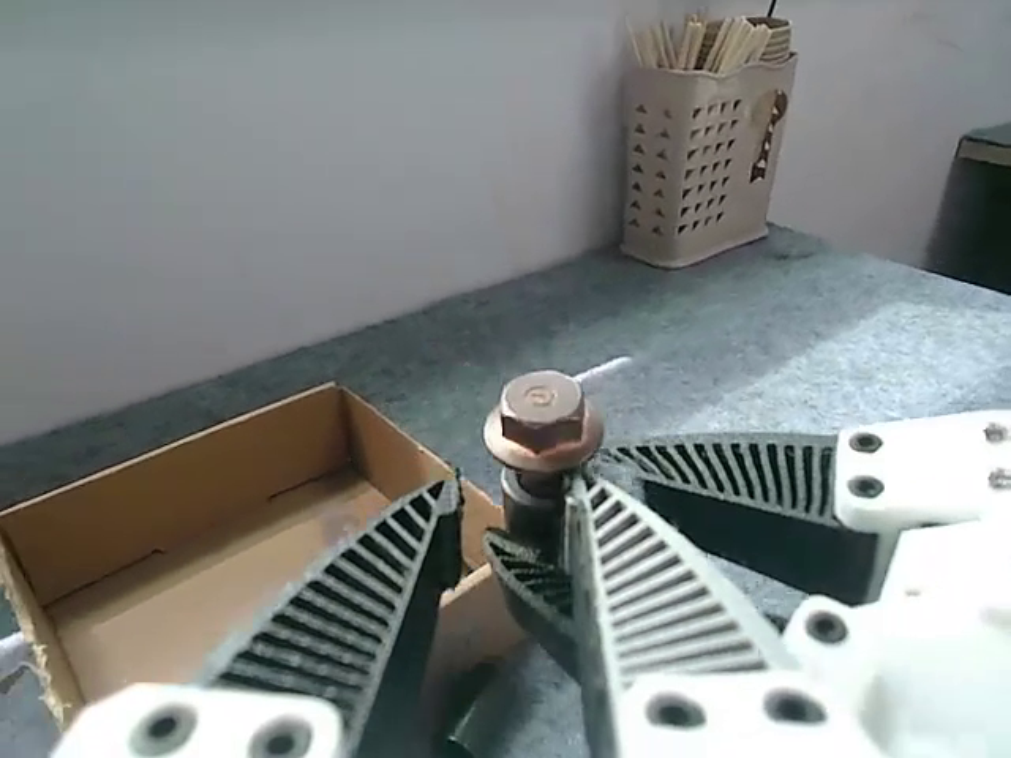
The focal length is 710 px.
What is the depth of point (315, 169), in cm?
45.0
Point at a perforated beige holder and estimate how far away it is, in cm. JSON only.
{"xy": [703, 133], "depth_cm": 55.3}
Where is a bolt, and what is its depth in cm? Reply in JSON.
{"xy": [542, 406], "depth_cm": 12.5}
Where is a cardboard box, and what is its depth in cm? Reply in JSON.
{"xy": [138, 564], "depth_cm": 32.1}
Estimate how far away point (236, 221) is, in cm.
43.3
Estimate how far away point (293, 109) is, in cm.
42.4
